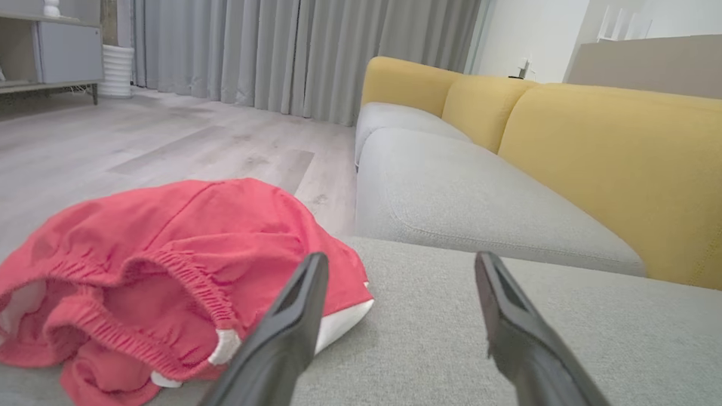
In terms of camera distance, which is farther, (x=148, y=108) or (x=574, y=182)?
(x=148, y=108)

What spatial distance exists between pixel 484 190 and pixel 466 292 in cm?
50.9

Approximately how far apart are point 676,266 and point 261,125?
278.1 cm

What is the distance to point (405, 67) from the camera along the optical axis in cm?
280.5

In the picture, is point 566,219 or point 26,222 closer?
point 566,219

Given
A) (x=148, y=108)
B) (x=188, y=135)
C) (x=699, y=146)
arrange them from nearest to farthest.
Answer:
(x=699, y=146), (x=188, y=135), (x=148, y=108)

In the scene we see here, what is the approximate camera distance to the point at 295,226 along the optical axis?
0.33 m

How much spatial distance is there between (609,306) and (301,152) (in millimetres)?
2160

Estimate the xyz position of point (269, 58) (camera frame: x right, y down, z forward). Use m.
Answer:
(-0.816, -1.307, 3.568)

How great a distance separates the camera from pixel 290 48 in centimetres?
353.0

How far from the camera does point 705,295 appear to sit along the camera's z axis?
0.46 m

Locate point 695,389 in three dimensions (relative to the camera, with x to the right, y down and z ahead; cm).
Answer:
(27.9, 15.4, 25.9)

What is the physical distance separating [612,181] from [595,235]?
25.8cm

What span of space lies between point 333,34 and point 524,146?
8.534 ft

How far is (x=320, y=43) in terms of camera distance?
352.7 cm

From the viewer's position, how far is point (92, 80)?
2.52m

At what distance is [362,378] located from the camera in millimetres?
242

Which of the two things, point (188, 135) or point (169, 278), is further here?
point (188, 135)

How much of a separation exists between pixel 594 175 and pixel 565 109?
332 mm

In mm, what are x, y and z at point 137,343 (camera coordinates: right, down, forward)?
(-125, 79, 211)

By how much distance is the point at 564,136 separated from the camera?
1.16 meters

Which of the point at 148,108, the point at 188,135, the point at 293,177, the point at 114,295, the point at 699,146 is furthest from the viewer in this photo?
the point at 148,108

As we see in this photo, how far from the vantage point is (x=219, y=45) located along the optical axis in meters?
3.53
